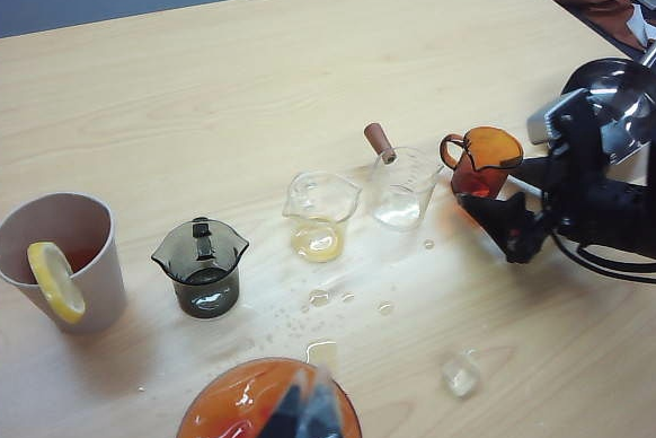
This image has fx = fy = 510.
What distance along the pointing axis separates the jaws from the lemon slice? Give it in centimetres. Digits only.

17.7

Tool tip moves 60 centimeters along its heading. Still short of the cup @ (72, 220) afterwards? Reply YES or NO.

NO

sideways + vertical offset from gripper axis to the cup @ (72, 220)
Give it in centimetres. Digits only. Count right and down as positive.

[-19.7, 11.3]

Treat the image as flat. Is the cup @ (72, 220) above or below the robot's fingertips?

above

